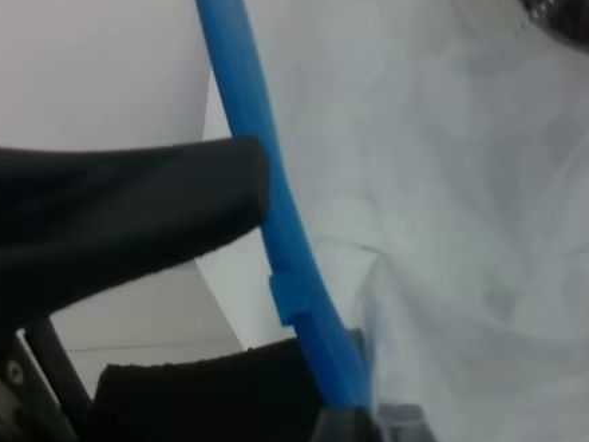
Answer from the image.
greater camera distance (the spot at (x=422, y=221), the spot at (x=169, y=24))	The spot at (x=169, y=24)
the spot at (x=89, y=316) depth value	146.0 cm
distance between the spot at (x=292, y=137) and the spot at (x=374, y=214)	13.8 cm
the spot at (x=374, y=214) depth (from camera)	43.2 cm
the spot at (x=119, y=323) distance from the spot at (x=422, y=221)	117.5 cm
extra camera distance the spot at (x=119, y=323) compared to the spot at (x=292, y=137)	93.5 cm
